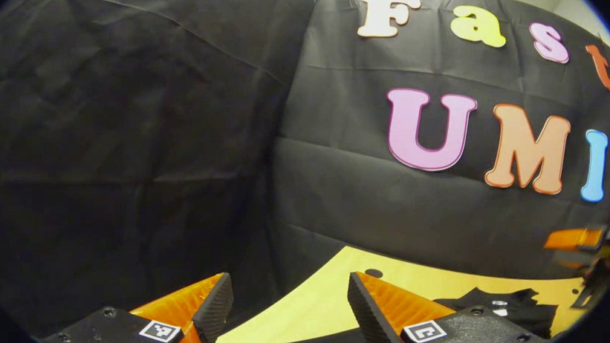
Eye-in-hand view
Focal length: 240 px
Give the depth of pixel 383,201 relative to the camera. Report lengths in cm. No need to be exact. Approximately 76 centimetres.
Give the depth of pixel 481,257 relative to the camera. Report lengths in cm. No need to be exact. Approximately 58 centimetres.
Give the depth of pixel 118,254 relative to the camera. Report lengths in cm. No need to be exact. Approximately 34 centimetres.
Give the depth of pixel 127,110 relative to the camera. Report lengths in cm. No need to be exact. Approximately 33 centimetres.
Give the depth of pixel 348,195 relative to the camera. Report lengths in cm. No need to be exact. Approximately 82 centimetres.
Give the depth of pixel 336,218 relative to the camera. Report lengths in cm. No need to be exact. Approximately 86 centimetres.
